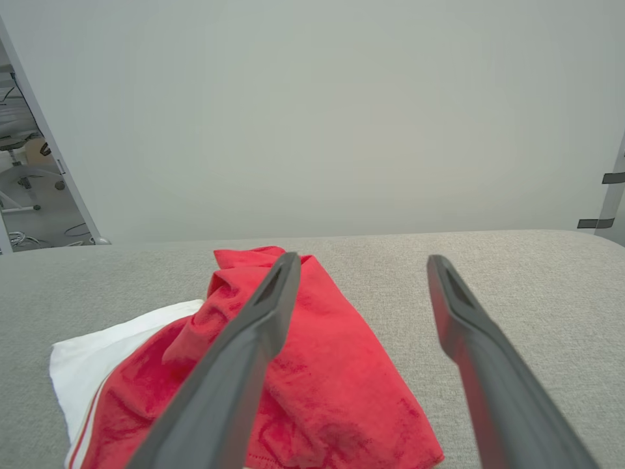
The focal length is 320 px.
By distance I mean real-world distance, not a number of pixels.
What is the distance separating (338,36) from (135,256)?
0.47 meters

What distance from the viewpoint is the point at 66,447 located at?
0.768ft

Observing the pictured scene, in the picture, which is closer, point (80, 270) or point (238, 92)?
point (80, 270)

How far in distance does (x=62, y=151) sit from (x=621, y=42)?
112.7 cm

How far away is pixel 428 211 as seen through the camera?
0.64m

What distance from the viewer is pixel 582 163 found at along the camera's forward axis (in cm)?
51.4

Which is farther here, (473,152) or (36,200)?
(36,200)

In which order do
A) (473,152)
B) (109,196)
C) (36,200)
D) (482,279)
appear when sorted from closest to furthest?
(482,279), (473,152), (109,196), (36,200)

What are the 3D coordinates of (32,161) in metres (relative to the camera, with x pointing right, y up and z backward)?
(-2.000, 0.522, -2.463)

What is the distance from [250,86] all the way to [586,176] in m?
0.65

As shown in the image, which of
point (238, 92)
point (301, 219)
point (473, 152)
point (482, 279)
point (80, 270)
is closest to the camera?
point (482, 279)

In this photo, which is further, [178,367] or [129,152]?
[129,152]

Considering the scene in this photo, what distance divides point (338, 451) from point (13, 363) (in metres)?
0.33

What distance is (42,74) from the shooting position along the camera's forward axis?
710mm

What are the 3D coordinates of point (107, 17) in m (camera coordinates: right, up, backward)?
(-0.379, 0.402, -0.616)

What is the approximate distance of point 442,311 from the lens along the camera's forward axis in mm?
83

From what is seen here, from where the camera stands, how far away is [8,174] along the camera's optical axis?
2.40m

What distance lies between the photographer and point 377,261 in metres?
0.39

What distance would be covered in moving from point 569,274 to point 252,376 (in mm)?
394

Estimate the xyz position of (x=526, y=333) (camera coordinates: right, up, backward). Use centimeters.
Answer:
(18.7, -8.8, -25.6)

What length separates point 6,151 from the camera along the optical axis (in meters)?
2.44

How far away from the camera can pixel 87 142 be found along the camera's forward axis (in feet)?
2.52

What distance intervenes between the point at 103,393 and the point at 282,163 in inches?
20.44
